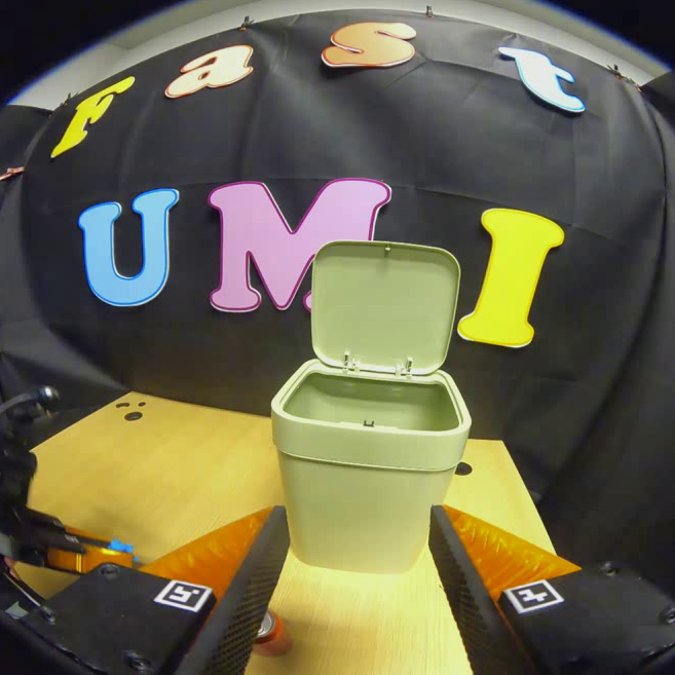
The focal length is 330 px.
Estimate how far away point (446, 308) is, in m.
0.422
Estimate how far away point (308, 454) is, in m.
0.300
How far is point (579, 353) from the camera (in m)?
0.595
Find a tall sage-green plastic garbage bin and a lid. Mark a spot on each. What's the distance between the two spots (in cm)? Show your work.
Tall sage-green plastic garbage bin: pixel (371, 415), depth ≈ 51.6 cm
Lid: pixel (384, 282), depth ≈ 41.5 cm
Gap across the image ≈ 21.0 cm
Depth gap = 51.6 − 41.5 = 10.1 cm
Straight-line distance = √(gap across the image² + depth gap²) = √(21.0² + 10.1²) = 23.3 cm
